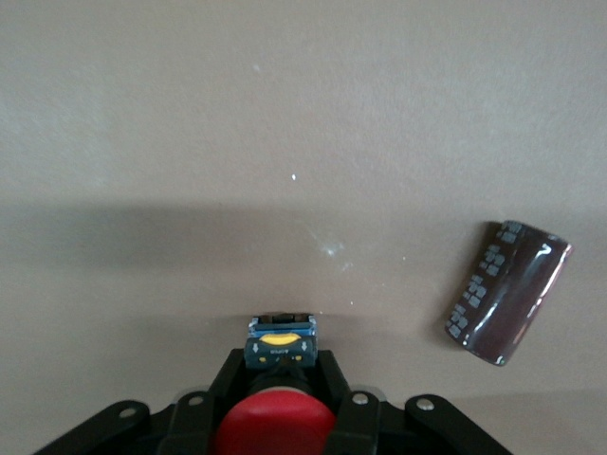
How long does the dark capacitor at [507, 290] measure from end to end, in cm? about 6.0 centimetres
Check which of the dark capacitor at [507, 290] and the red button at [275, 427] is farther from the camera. the dark capacitor
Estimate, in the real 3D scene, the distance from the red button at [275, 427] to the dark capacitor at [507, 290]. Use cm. about 11.4 centimetres
